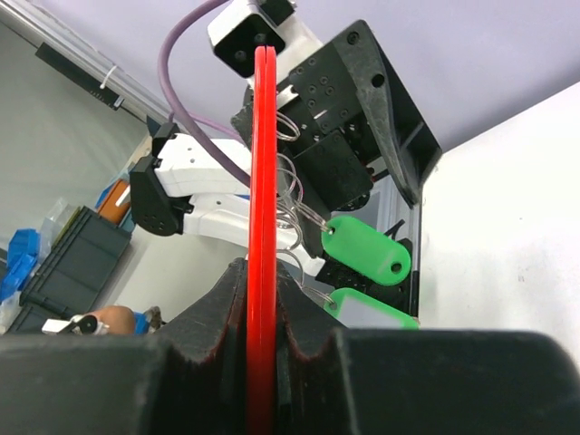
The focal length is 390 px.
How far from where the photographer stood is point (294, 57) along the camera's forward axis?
280 millimetres

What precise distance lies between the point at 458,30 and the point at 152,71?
0.51 metres

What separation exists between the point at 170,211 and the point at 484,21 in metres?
0.50

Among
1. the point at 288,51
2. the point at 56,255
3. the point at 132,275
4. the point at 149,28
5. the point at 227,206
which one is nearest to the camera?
the point at 288,51

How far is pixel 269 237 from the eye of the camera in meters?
0.09

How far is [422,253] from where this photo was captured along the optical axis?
61.5cm

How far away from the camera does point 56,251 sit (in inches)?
82.65

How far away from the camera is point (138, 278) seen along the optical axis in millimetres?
2337

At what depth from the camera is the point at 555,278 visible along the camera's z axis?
17.34 inches

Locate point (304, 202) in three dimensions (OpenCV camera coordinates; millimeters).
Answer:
(9, -10, 267)

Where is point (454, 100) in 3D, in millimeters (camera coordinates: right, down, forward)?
(267, -191, 655)

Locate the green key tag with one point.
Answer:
(372, 313)

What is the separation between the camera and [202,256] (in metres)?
2.58

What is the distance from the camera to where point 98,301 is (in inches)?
86.21

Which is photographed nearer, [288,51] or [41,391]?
[41,391]

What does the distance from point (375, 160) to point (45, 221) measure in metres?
2.41

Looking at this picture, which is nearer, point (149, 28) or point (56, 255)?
point (149, 28)

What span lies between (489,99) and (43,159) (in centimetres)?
274.9
